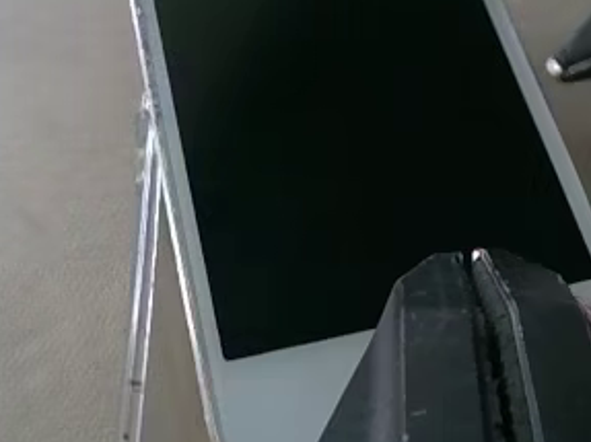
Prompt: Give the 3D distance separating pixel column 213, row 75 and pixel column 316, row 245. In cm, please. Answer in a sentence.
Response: As the crow flies, pixel column 213, row 75 to pixel column 316, row 245 is 3.1 centimetres.

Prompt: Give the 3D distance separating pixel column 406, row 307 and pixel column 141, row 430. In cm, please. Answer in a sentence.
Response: As the crow flies, pixel column 406, row 307 to pixel column 141, row 430 is 4.3 centimetres.

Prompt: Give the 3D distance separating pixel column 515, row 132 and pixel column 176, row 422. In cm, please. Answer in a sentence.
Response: As the crow flies, pixel column 515, row 132 to pixel column 176, row 422 is 6.6 centimetres.

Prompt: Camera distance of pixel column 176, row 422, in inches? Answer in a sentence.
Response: Seen from the camera, pixel column 176, row 422 lies at a depth of 4.2 inches.

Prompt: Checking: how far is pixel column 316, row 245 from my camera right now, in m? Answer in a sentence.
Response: From the viewpoint of this photo, pixel column 316, row 245 is 0.109 metres away.

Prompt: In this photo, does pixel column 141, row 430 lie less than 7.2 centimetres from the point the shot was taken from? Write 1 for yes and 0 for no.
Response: 0

